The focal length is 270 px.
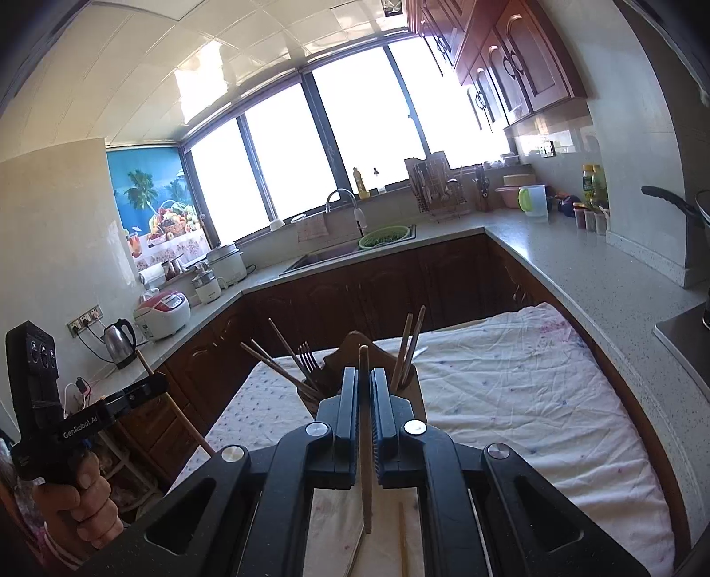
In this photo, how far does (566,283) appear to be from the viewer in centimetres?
48.8

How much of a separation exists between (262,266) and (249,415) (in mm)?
1765

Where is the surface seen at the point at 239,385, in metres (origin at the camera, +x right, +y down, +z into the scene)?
(-0.696, 0.459, 1.412)

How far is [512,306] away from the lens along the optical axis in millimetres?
950

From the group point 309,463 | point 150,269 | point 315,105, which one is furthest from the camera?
point 315,105

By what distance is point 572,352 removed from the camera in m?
0.380

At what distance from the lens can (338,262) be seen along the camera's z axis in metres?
1.396

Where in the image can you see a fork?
(306, 354)

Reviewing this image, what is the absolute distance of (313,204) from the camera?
2034 mm

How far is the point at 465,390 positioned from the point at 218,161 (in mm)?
2564

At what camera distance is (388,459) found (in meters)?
0.067

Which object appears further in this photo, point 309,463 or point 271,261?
point 271,261

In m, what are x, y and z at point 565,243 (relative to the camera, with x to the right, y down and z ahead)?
(0.658, -0.198, 0.685)

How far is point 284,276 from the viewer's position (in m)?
1.514

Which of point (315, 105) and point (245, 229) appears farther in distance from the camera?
point (245, 229)

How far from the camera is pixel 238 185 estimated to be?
2.048 metres

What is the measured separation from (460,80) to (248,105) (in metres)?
1.656

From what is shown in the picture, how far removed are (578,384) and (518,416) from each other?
0.399 ft
